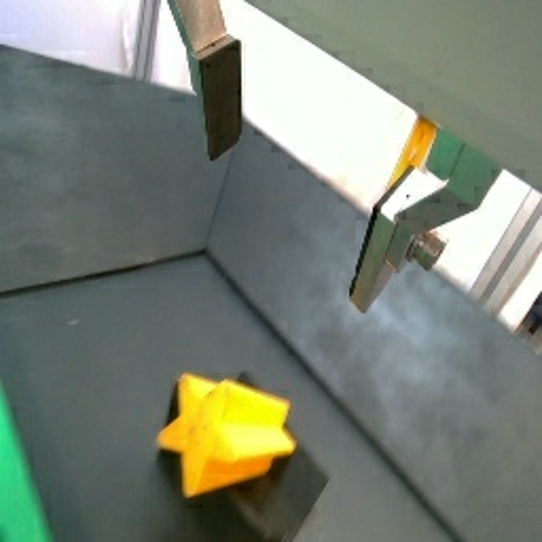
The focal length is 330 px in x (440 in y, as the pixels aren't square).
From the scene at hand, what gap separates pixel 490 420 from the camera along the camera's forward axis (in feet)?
1.300

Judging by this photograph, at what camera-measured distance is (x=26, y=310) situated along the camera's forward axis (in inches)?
13.96

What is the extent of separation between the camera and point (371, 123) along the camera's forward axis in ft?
1.966

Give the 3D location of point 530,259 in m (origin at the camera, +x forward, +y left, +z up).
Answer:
(0.452, -0.366, 0.015)

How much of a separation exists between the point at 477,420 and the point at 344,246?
0.242 metres

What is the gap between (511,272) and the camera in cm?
46.5

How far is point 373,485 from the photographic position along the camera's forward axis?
0.375 m

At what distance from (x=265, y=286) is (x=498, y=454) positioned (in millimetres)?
334

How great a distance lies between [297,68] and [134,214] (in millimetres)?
427

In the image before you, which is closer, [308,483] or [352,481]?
[308,483]

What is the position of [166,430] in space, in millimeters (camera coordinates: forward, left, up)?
(208, 62, -74)

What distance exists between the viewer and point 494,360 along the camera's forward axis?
417mm

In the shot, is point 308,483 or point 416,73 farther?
point 308,483

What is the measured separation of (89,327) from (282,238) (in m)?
0.294

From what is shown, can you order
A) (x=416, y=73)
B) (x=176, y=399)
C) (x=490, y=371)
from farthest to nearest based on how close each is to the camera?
1. (x=490, y=371)
2. (x=176, y=399)
3. (x=416, y=73)

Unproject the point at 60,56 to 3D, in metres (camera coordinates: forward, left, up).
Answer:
(0.845, 0.526, 0.420)

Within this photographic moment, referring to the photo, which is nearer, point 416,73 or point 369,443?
point 416,73

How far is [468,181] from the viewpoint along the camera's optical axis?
8.6 centimetres

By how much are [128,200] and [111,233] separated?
0.150ft

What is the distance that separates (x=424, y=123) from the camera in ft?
1.688

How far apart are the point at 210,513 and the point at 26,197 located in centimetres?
32.6

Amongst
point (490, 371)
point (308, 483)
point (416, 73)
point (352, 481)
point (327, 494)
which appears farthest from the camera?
point (490, 371)

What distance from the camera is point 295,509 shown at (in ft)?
1.018
